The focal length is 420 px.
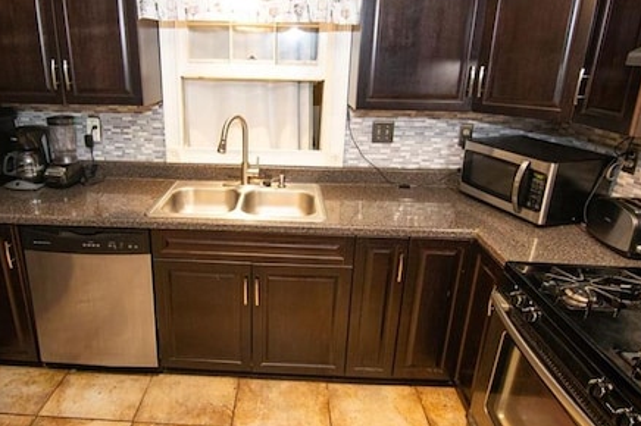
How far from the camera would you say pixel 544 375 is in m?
1.31

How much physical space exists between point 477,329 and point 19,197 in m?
2.21

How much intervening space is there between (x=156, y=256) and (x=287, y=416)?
94cm

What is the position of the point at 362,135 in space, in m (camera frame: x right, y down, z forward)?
(0.22, -0.42, 2.34)

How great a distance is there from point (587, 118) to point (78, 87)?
218 cm

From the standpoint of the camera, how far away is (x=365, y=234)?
187 centimetres

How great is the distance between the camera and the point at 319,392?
213cm

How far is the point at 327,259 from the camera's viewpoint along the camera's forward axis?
1921 millimetres

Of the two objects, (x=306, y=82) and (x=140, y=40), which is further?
(x=306, y=82)

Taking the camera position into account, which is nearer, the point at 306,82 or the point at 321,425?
the point at 321,425

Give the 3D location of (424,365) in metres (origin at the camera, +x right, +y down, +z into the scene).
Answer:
(0.48, 0.73, 2.15)

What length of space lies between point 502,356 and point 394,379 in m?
0.75

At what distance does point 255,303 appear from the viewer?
1.98m

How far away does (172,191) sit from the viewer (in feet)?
6.99

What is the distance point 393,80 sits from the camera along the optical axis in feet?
6.54

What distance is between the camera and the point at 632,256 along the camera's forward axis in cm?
168

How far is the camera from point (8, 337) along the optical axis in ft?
6.44

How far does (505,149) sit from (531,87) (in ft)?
0.93

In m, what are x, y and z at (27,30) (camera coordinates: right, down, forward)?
(-1.36, -0.85, 1.78)

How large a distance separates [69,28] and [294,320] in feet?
5.62
